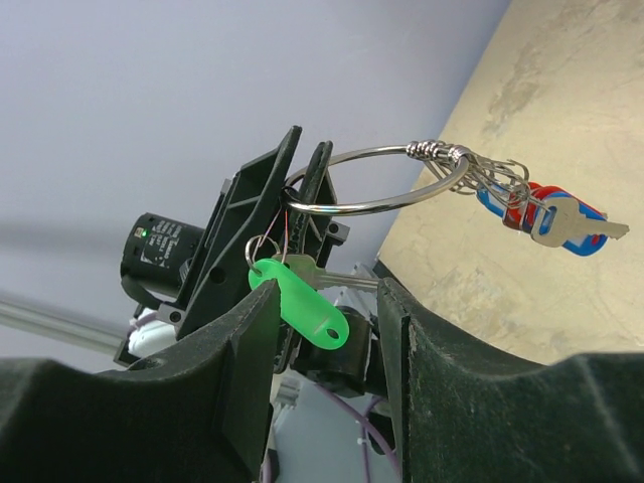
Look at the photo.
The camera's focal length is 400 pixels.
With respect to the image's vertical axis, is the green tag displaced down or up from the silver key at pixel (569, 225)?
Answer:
Down.
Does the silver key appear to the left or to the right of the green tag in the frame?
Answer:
Right.
